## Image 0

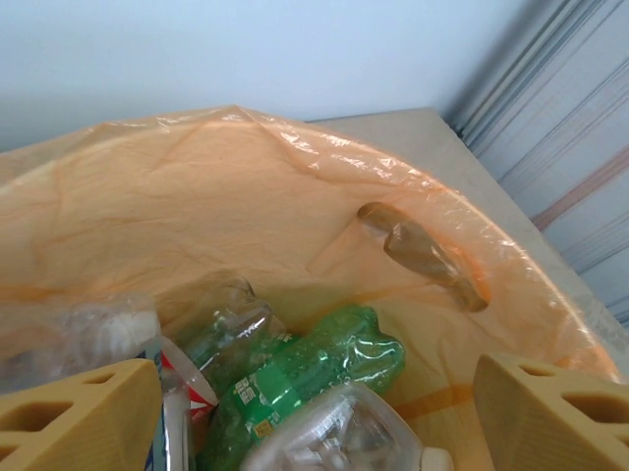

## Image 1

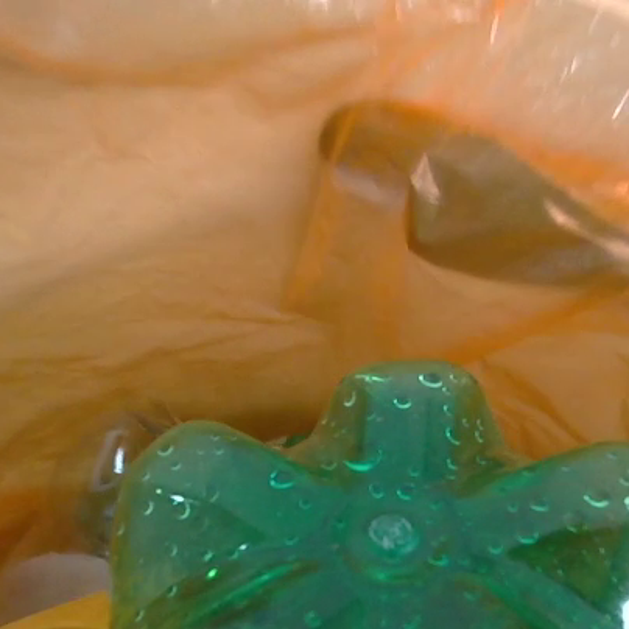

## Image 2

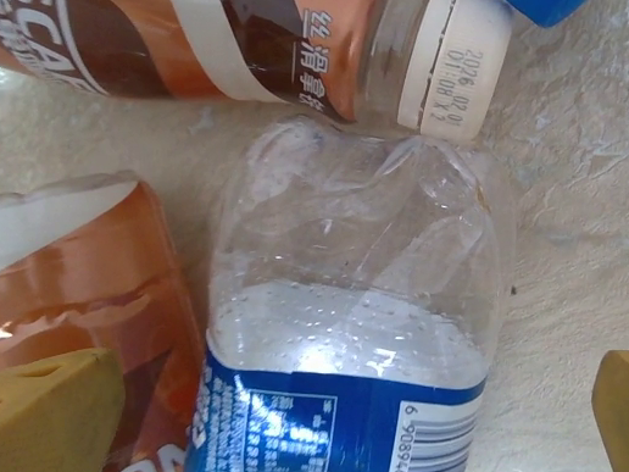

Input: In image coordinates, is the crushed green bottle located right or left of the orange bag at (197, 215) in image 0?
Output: right
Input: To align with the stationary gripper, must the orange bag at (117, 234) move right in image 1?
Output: yep
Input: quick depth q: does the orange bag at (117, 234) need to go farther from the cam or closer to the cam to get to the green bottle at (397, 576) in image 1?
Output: closer
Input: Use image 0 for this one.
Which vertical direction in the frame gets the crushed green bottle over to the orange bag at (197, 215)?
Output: up
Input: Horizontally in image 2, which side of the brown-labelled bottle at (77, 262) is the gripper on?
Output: right
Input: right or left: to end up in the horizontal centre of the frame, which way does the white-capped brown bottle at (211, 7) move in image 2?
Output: right
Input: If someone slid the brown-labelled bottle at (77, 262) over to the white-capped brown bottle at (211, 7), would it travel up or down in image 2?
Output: up
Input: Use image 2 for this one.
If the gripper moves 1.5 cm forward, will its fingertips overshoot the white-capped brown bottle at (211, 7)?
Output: nope
